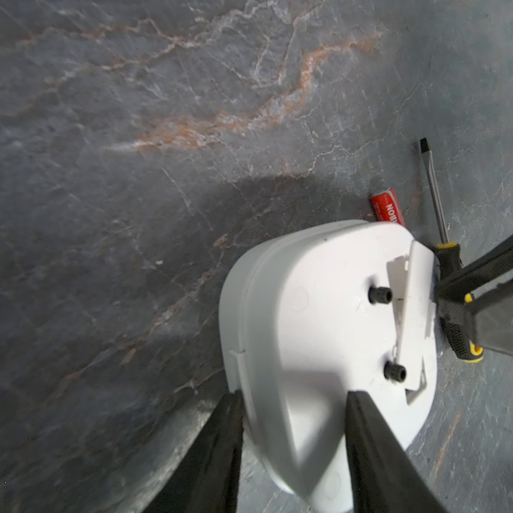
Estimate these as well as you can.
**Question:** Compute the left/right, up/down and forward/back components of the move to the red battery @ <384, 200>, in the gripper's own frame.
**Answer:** right: 2.2 in, up: 1.4 in, forward: 3.9 in

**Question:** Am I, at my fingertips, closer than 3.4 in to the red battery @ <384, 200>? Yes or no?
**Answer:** no

